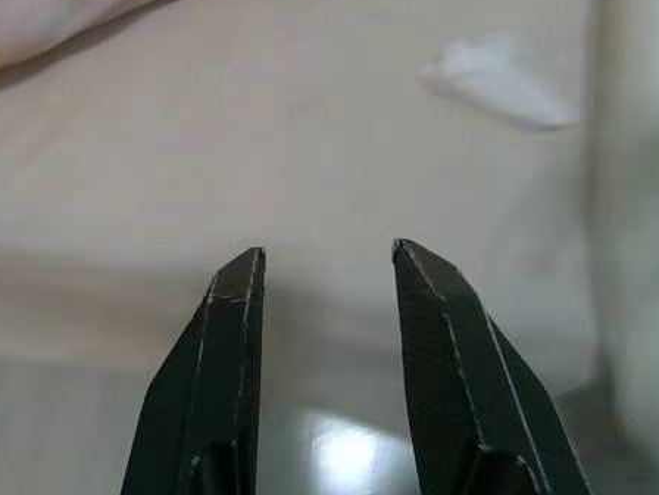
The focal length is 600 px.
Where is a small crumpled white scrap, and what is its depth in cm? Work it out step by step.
Location: (499, 78)
Opposite edges: (441, 49), (577, 105)
Size in the image = √((577 − 441)² + (105 − 49)²) = 147 px
True size ≈ 8.4 cm
Depth = focal length × true size / size in the image = 600 × 8.4 / 147 = 34.3 cm
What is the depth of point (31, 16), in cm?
36.3
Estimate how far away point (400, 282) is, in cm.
10.7
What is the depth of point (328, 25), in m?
0.395
